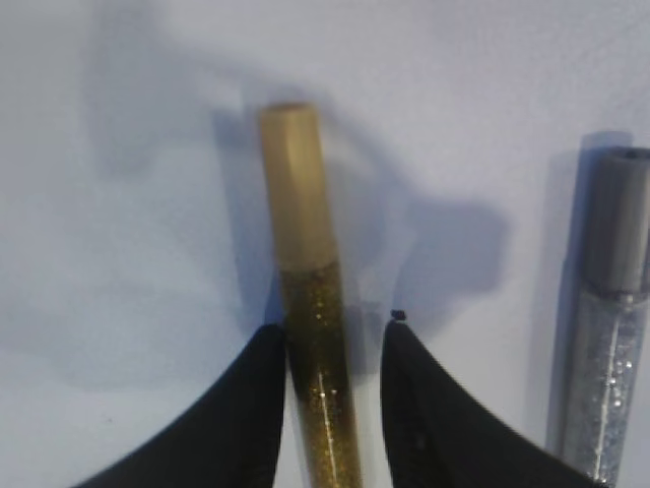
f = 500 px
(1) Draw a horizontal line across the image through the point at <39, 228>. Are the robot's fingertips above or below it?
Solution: Below.
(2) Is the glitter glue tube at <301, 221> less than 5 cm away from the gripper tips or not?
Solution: Yes.
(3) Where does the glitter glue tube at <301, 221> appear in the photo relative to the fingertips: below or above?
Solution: Above.
